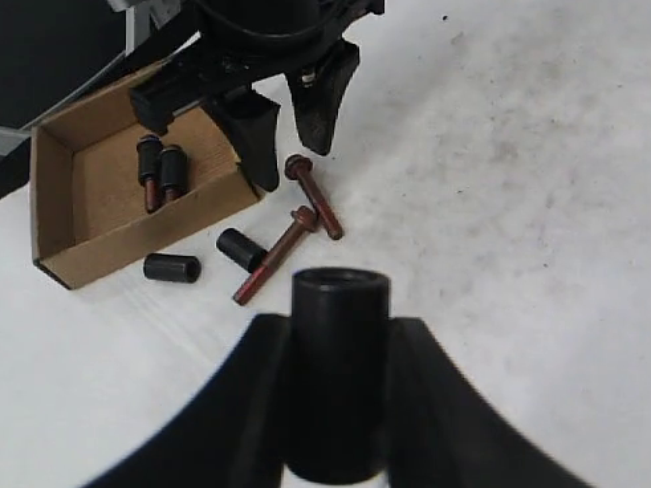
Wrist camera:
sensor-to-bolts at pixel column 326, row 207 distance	42.3 cm
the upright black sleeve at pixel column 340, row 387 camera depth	11.0 cm
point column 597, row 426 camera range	30.7 cm
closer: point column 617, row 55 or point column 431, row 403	point column 431, row 403
